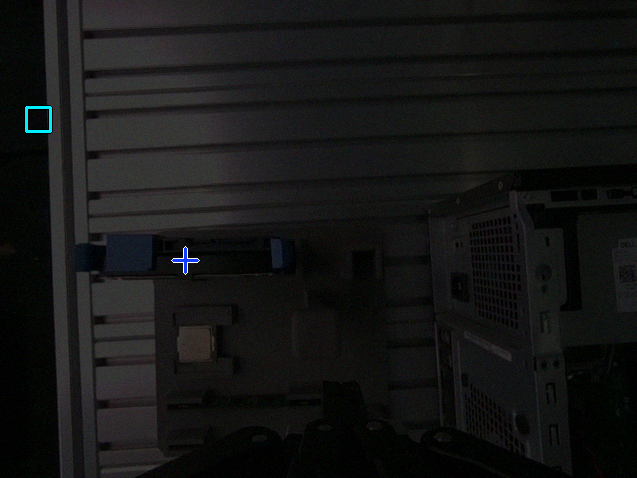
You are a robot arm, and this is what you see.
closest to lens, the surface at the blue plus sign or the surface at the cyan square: The surface at the blue plus sign
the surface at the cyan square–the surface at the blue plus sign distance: 128.7 cm
